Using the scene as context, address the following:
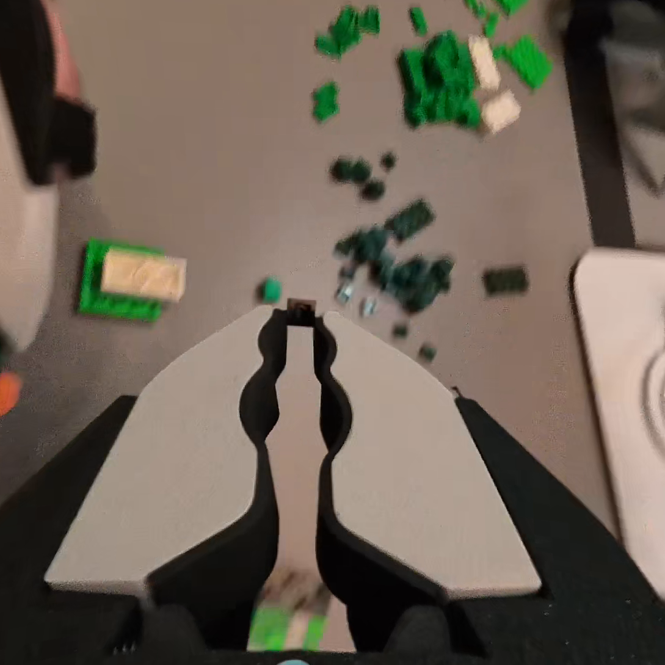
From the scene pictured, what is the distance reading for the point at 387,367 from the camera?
0.339 ft

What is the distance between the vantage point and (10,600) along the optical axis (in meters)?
0.056

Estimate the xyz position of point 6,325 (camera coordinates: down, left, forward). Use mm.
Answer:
(-2, 105, 150)

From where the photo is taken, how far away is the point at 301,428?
9.34 inches

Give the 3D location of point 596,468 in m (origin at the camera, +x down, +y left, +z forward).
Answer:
(0.087, -0.164, 0.319)

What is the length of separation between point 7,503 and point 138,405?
0.026m

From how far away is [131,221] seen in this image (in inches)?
8.79

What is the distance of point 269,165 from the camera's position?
26.3 cm

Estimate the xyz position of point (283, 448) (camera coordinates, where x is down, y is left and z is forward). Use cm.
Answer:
(5.6, 2.5, 23.1)

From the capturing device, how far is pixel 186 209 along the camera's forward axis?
0.776 feet

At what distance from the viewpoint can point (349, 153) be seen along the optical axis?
0.289 meters

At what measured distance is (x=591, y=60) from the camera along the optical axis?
41.6 centimetres

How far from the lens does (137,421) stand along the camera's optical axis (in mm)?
85
